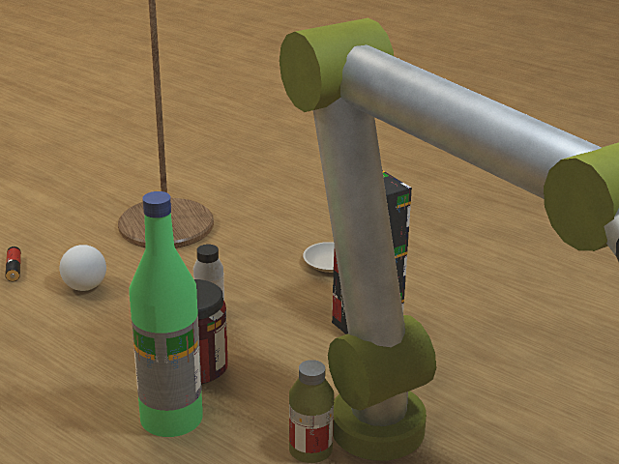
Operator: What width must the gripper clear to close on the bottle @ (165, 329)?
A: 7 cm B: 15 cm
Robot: A: 7 cm
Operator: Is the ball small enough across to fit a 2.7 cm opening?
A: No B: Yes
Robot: A: No
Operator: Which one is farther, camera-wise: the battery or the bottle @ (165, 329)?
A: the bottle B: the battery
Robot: B: the battery
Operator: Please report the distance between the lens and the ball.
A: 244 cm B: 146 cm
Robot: B: 146 cm
